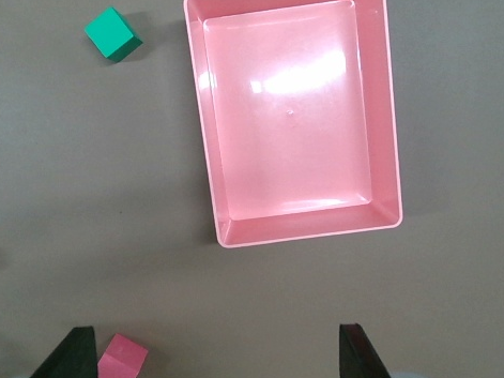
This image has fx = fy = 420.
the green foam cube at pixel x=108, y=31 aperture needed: 52 millimetres
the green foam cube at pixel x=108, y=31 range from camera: 549 millimetres
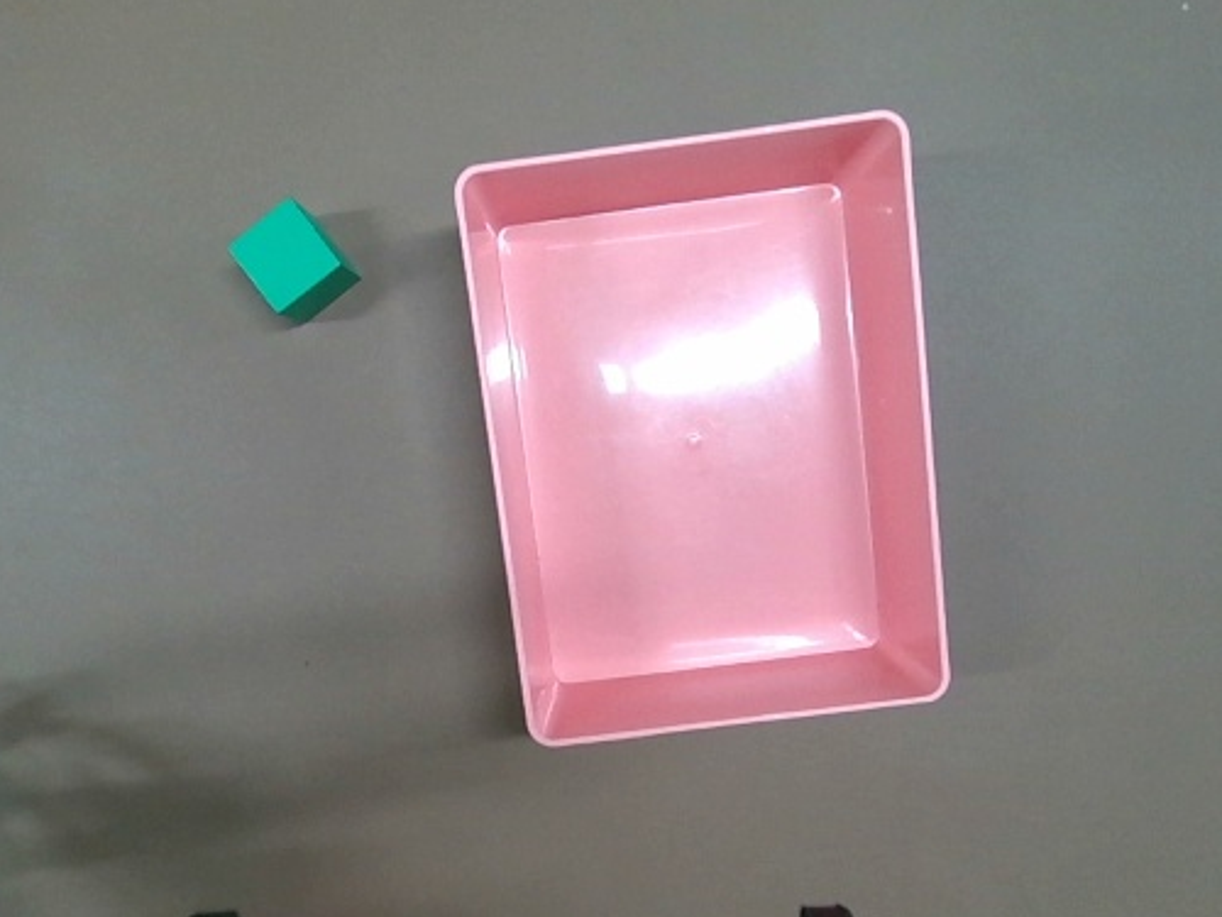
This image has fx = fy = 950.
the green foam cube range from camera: 555 millimetres
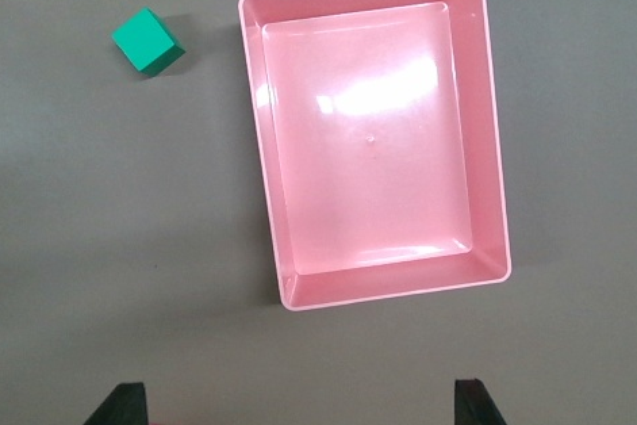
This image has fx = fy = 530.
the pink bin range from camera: 615 millimetres
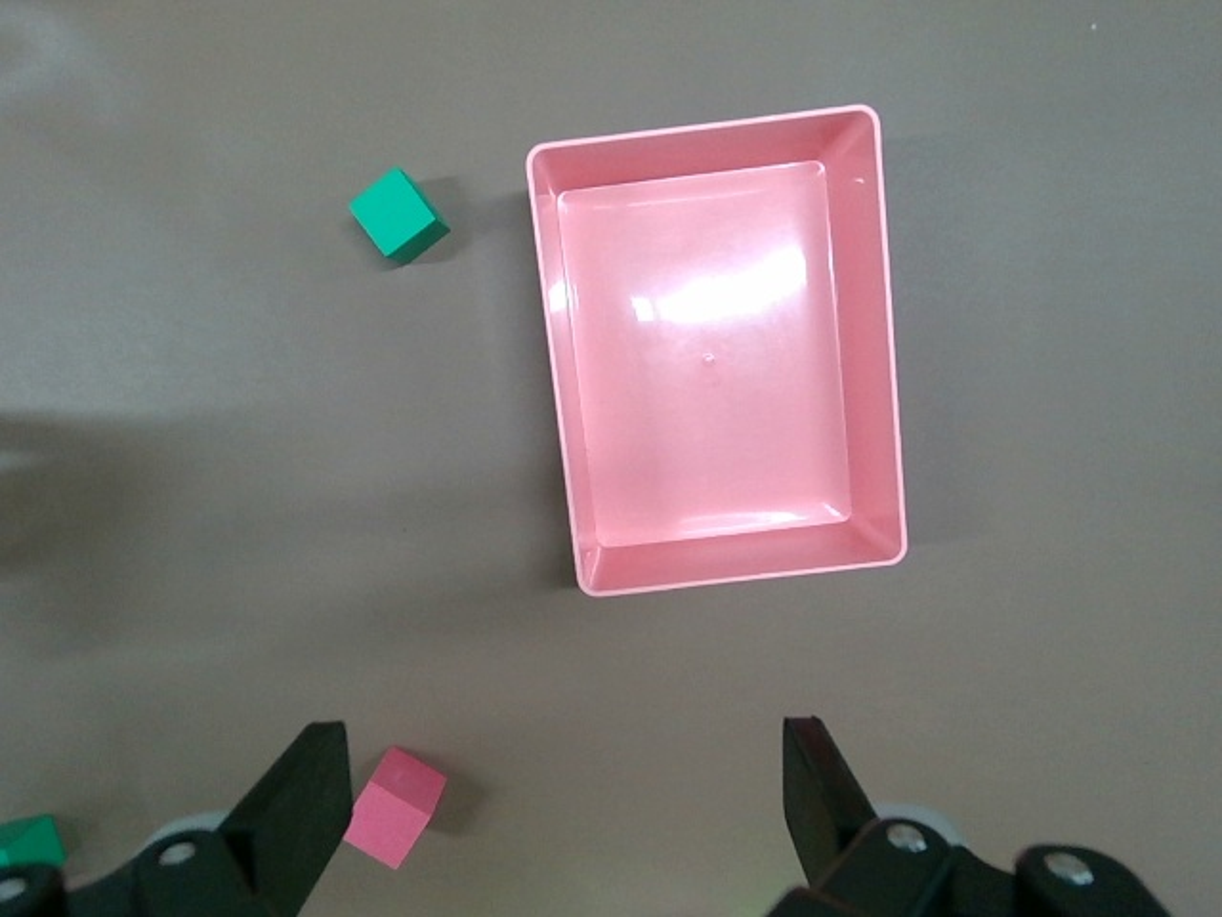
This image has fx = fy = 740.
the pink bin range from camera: 607 millimetres
